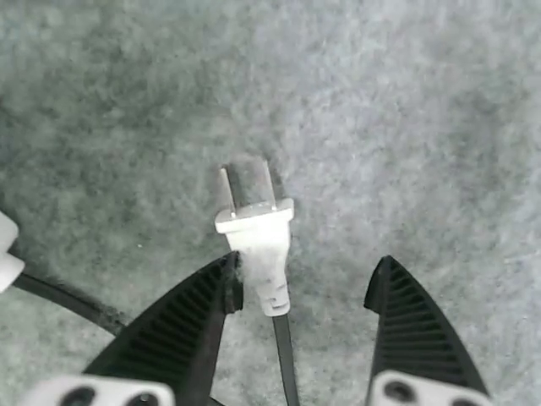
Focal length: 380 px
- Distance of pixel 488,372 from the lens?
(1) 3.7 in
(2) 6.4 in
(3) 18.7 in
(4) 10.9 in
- (2) 6.4 in
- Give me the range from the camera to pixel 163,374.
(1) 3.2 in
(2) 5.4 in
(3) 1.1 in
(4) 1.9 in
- (1) 3.2 in
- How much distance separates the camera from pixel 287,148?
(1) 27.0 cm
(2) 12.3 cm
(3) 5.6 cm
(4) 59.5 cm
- (2) 12.3 cm
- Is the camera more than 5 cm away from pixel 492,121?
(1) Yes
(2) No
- (1) Yes
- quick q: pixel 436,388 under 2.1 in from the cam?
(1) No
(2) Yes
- (1) No
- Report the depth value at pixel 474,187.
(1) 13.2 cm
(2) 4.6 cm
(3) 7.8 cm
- (1) 13.2 cm
